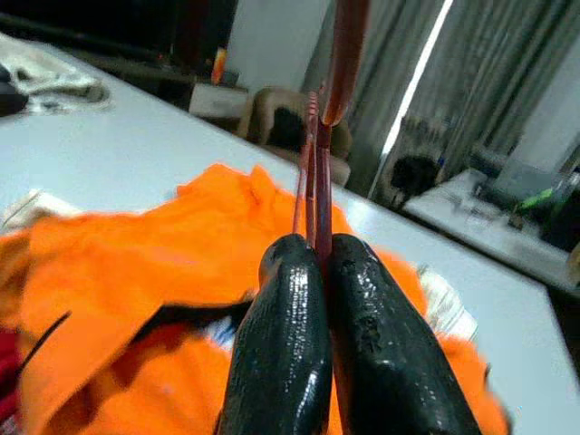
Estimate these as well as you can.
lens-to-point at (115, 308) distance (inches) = 10.2
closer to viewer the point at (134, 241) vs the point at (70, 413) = point at (70, 413)
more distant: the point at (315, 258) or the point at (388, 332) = point at (315, 258)
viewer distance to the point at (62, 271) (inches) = 11.2
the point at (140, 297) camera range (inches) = 10.7
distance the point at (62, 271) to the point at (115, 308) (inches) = 2.5
